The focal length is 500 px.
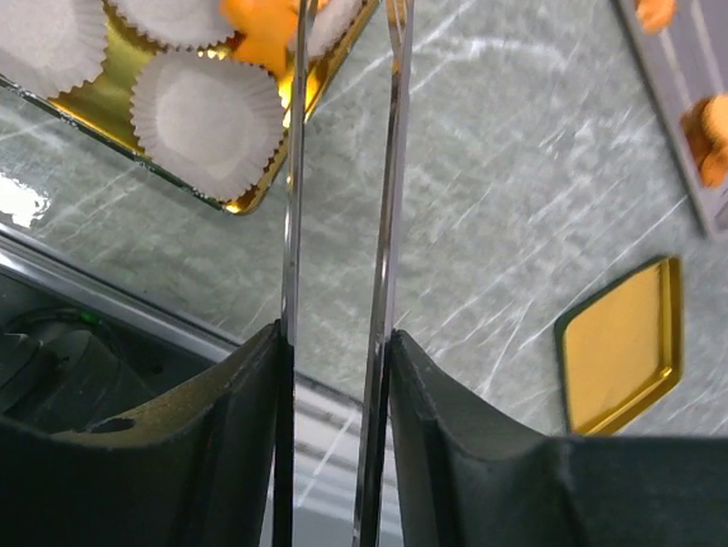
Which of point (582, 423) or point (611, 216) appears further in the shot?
point (582, 423)

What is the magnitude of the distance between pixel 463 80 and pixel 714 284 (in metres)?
0.44

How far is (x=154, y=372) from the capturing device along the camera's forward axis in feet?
1.00

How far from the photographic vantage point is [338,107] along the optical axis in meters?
0.32

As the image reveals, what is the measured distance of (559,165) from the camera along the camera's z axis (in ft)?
1.39

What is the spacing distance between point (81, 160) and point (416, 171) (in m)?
0.21

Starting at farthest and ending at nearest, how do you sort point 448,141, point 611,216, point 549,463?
point 611,216, point 448,141, point 549,463

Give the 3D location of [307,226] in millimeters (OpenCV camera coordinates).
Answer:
(-38, -31, 334)

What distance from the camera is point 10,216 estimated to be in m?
0.26

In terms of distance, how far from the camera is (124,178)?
0.28 meters

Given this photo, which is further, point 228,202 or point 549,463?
point 228,202

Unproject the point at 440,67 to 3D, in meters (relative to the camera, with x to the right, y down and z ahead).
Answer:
(0.054, -0.144, 0.348)

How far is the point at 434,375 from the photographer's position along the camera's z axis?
0.10 meters

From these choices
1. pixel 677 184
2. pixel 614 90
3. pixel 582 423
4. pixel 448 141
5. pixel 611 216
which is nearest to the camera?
pixel 448 141

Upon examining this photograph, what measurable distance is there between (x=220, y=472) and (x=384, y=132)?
293 millimetres

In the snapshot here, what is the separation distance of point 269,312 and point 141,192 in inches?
4.42

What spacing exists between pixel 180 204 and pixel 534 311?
0.32 metres

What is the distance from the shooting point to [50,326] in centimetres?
25.5

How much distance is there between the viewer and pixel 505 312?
44.1 cm

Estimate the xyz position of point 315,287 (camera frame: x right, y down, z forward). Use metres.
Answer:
(-0.034, 0.010, 0.349)

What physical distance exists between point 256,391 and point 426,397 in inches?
1.47

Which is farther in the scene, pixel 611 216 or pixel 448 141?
pixel 611 216

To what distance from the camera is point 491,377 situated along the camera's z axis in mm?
455
